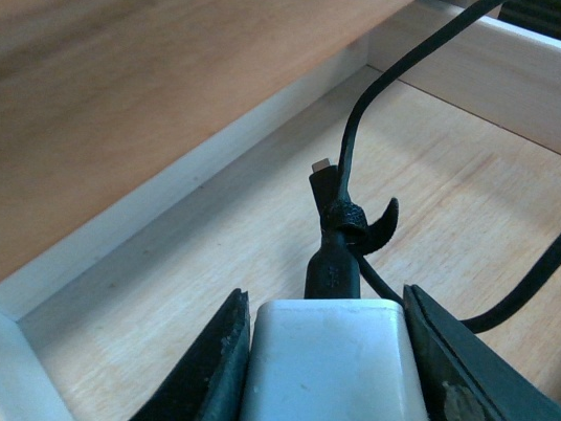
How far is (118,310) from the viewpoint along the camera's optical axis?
26.9cm

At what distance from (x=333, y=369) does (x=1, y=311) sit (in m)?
0.251

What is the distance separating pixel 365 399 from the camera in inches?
2.91

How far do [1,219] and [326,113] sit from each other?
0.302 metres

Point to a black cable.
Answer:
(343,178)

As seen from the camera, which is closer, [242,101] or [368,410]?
[368,410]

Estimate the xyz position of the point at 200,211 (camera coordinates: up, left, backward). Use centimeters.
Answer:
(-0.1, 6.1, -31.8)

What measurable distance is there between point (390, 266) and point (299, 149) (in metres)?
0.131

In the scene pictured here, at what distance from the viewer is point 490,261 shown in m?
0.281

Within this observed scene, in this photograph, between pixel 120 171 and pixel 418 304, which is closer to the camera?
pixel 418 304

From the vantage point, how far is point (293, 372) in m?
0.080

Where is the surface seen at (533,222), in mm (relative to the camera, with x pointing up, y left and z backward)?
(-9, -181, -298)

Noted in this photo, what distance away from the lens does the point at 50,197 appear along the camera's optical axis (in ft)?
0.454

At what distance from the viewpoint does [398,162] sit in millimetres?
341

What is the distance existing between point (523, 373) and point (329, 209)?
0.184 meters

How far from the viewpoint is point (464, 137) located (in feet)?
1.161

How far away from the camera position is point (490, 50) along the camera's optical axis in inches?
12.99

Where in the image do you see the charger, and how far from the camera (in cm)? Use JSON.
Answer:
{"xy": [327, 389], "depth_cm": 7.6}

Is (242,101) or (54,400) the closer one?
(242,101)
